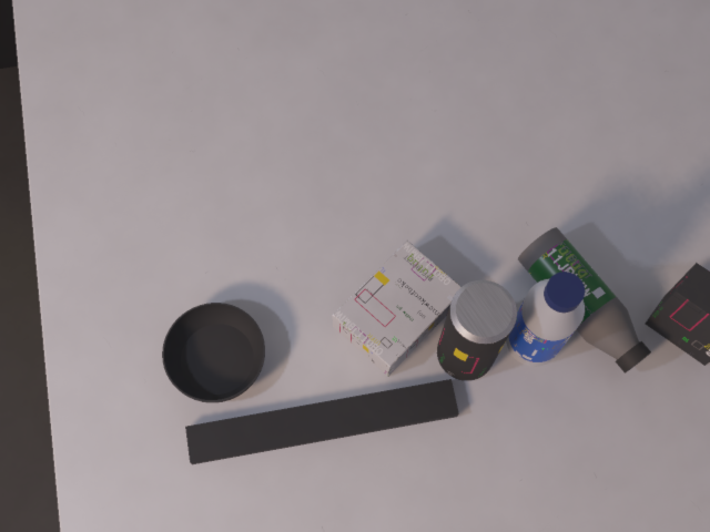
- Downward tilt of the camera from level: 70 degrees
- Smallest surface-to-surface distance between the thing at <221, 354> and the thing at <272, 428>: 15 millimeters
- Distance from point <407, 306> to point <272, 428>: 161 millimeters
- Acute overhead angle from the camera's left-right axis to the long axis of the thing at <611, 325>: 54 degrees
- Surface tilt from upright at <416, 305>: 90 degrees
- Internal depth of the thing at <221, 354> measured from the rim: 26 millimeters
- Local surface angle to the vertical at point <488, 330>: 89 degrees
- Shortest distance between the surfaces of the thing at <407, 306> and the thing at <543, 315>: 51 millimeters
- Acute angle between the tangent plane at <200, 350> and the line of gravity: 90 degrees
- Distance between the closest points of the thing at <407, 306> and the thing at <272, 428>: 15 millimeters
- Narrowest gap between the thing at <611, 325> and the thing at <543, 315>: 7 millimeters
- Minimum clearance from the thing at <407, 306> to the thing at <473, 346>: 10 millimeters
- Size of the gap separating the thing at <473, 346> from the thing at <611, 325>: 63 millimeters
